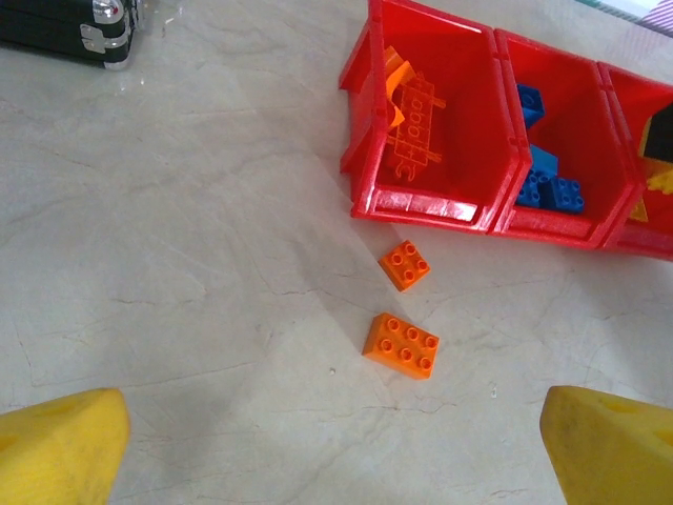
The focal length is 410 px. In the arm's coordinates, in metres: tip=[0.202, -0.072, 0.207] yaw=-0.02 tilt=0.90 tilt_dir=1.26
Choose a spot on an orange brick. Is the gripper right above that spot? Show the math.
Orange brick: at (401, 346)
Where the gripper would land: (230, 420)
Gap right in the picture ≈ 0.114 m
Gap up in the picture ≈ 0.048 m
Picture right, in the arm's axes = (cos(yaw), sin(yaw)) = (cos(-0.02), sin(-0.02)) = (1.000, -0.020)
Picture up, in the arm's axes = (-sin(yaw), cos(yaw)) = (0.020, 1.000)
Move = gap right * picture right + gap up * picture up = 0.114 * (1.000, -0.020) + 0.048 * (0.020, 1.000) = (0.115, 0.046) m
Target = tip + move = (0.202, -0.072) + (0.115, 0.046) = (0.317, -0.026) m
Length of the move = sqrt(0.115^2 + 0.046^2) = 0.124 m
Lined up (within 0.02 m)? 0.124 >= 0.02, so no
